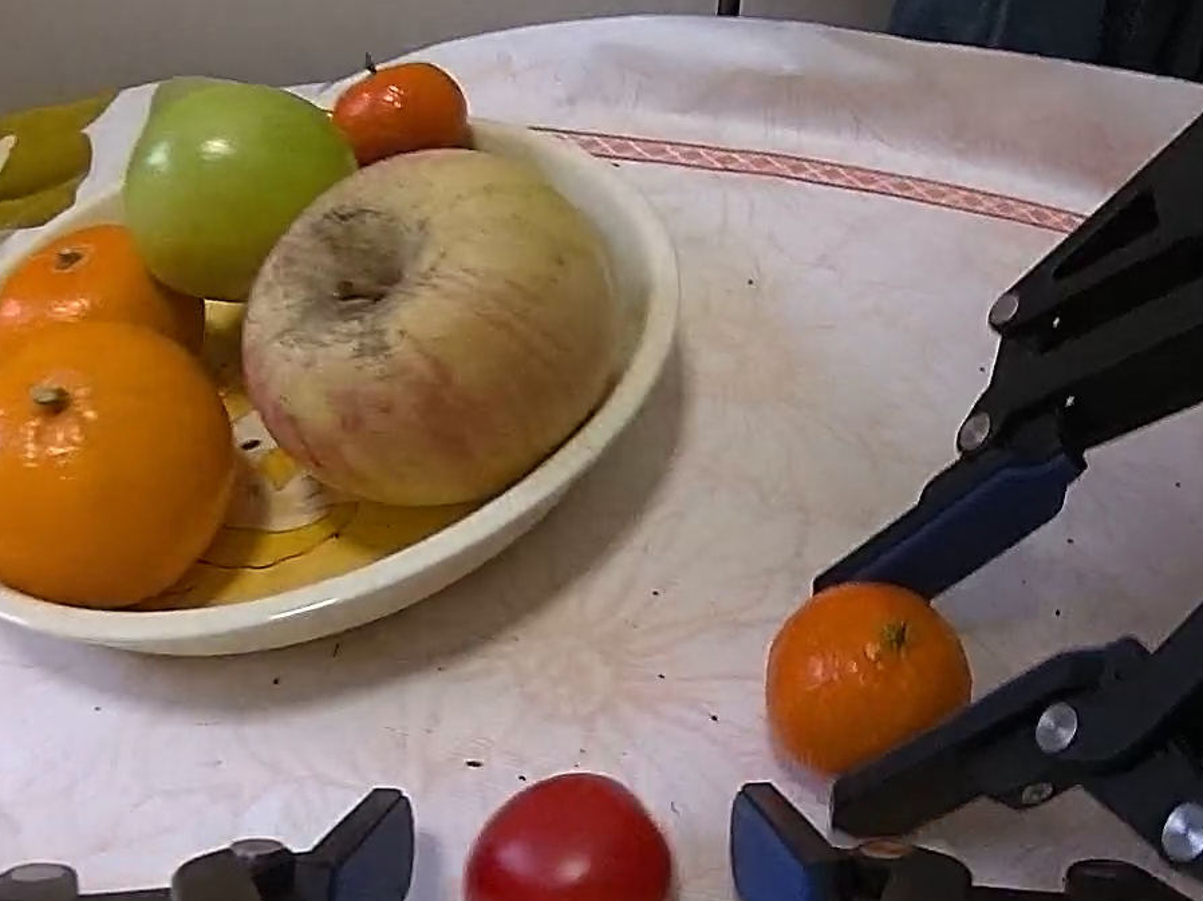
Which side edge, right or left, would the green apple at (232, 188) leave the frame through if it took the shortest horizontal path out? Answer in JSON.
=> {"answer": "left"}
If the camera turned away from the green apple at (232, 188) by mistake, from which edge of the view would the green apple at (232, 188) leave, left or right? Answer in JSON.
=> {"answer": "left"}
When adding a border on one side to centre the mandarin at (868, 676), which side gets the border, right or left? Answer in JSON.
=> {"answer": "right"}
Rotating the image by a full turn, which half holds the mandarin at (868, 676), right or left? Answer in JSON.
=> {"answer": "right"}
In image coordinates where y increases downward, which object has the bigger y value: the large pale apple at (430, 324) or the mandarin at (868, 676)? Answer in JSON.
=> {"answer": "the mandarin"}
